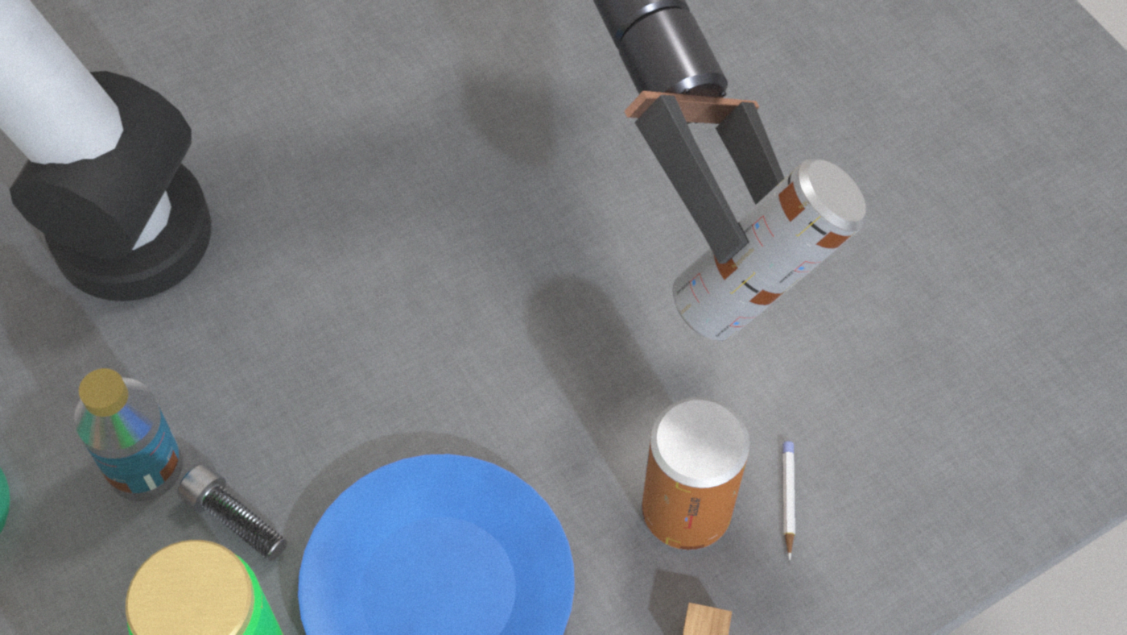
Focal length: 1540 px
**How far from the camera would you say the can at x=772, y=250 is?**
0.934 metres

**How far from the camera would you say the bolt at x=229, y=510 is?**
1.104 metres

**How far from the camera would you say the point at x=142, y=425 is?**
1.059 metres

